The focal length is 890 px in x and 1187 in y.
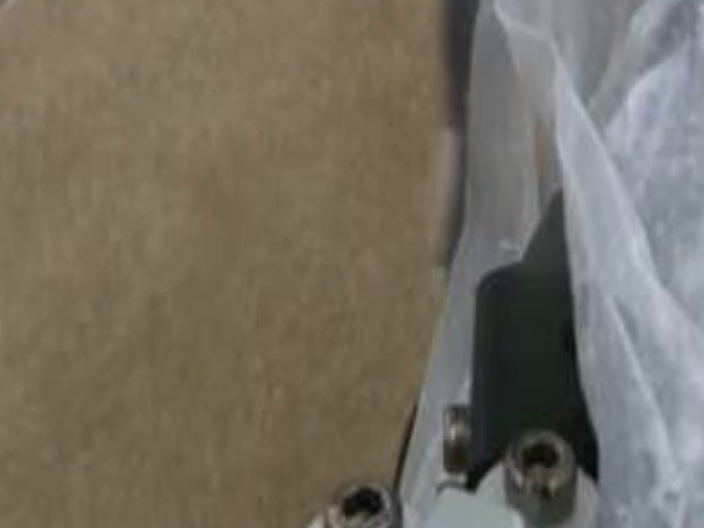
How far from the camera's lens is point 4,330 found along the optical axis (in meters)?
0.499

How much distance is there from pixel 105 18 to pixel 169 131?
0.085 m

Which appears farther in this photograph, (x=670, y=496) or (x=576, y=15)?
(x=576, y=15)

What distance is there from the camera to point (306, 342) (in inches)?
18.60

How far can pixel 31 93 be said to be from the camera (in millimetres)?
567

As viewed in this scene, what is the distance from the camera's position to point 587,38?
12.4cm

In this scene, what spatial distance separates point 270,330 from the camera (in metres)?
0.478

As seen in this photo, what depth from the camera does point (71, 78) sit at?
0.568 metres

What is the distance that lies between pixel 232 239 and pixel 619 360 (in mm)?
418

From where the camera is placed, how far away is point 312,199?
0.510m

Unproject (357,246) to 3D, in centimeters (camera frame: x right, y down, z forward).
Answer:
(0.6, -0.7, 49.3)

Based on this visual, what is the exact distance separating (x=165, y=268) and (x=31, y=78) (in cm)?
14.3

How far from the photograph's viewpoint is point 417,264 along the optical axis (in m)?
0.484

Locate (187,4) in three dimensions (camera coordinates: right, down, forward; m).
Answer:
(-0.099, -0.123, 0.584)

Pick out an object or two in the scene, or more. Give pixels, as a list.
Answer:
- crinkly clear plastic bag (690, 198)

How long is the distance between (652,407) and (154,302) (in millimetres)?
422

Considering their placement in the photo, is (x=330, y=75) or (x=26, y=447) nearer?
(x=26, y=447)

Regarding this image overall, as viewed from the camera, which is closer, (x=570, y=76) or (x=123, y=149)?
(x=570, y=76)
